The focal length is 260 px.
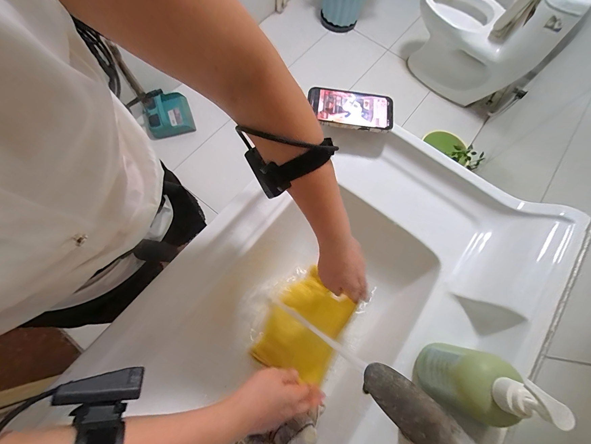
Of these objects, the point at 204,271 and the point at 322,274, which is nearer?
the point at 322,274

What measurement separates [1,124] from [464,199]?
1.904 feet

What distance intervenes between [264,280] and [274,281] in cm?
2.3

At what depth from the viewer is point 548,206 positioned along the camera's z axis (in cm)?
42.5

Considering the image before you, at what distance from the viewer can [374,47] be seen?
1701mm

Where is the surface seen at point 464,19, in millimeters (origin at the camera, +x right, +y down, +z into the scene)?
(834, -997, 1289)

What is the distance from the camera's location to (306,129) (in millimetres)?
265

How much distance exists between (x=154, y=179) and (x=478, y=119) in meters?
1.749

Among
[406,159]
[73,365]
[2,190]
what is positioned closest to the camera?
[2,190]

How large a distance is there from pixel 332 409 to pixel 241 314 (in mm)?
227

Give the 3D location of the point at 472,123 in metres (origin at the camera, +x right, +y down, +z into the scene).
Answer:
(1.032, -0.573, 1.525)

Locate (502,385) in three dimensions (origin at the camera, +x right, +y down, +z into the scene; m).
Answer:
(0.210, 0.166, 0.266)

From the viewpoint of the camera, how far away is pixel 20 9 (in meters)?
0.137

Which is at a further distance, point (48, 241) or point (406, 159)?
point (406, 159)

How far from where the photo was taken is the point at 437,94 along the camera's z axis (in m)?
1.580

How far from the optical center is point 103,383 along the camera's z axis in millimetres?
255

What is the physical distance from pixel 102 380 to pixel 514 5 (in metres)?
1.667

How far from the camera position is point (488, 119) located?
143.2 centimetres

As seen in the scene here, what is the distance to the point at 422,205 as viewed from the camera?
1.645ft

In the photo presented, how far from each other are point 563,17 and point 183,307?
1566 mm

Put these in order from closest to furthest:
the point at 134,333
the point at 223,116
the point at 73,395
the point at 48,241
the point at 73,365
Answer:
1. the point at 48,241
2. the point at 73,395
3. the point at 73,365
4. the point at 134,333
5. the point at 223,116

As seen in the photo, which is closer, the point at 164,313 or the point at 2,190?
the point at 2,190

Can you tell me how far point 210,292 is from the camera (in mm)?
451
